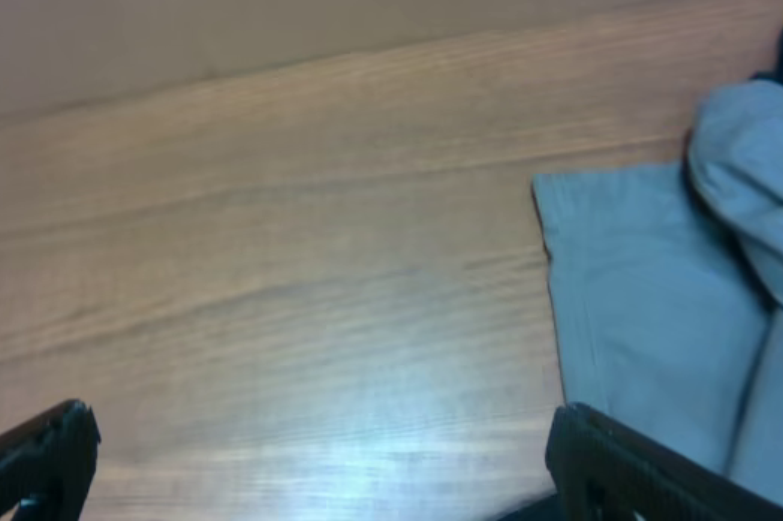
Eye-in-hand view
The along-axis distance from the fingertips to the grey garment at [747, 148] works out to 23 cm.
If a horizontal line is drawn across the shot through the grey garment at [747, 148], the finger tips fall below it.
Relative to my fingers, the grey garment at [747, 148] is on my right.
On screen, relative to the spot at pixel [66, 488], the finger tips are higher.
